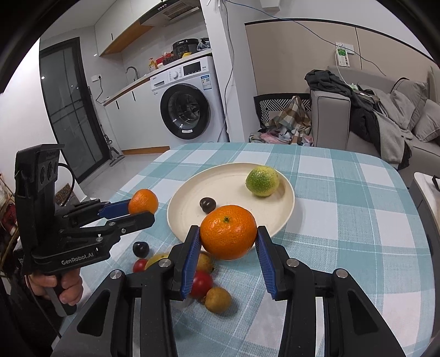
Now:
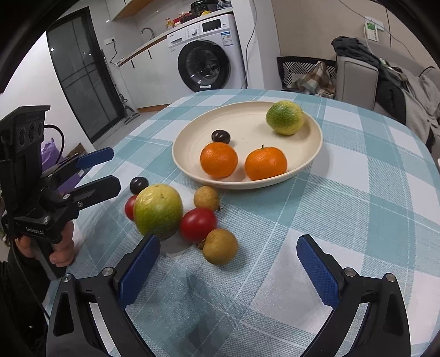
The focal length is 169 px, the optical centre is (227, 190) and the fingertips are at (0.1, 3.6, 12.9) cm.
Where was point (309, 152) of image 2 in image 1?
[284, 213]
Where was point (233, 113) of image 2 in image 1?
[217, 175]
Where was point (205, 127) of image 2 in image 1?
[193, 190]
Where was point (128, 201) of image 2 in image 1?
[136, 263]
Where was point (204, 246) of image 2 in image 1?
[206, 301]
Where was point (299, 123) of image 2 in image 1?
[275, 186]
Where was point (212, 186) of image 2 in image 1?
[206, 254]
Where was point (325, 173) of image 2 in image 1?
[298, 229]
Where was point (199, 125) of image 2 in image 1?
[188, 189]
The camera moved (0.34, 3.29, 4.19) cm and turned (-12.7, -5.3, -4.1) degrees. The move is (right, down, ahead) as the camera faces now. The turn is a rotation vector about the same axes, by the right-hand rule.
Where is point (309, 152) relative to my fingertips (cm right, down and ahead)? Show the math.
In image 1: (284, 213)
Lens distortion: too large to triangulate
Depth by eye ~ 17.6 cm
Right of the camera ~ 9.5 cm
Down from the camera ~ -4.4 cm
From the fingertips = (right, down, depth) - fingertips = (9.5, -4.4, 17.6) - (0.1, 3.6, 12.9) = (9.4, -8.0, 4.7) cm
Would closing now pinch that exact spot? no
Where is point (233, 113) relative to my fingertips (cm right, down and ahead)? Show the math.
In image 1: (217, 175)
Lens distortion: too large to triangulate
Depth by eye ~ 27.9 cm
Right of the camera ~ 1.1 cm
Down from the camera ~ -13.7 cm
From the fingertips = (right, down, depth) - fingertips = (1.1, -13.7, 27.9) - (0.1, 3.6, 12.9) = (1.0, -17.3, 15.0) cm
Would closing now pinch that exact spot? no
